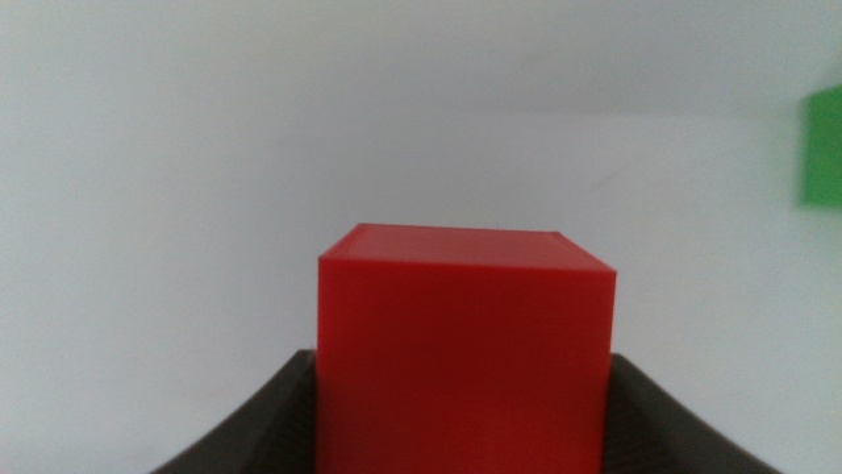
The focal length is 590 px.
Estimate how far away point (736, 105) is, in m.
0.259
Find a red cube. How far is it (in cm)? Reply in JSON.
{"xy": [463, 357], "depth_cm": 10.9}
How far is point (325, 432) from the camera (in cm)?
11.0
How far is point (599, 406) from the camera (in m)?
0.106
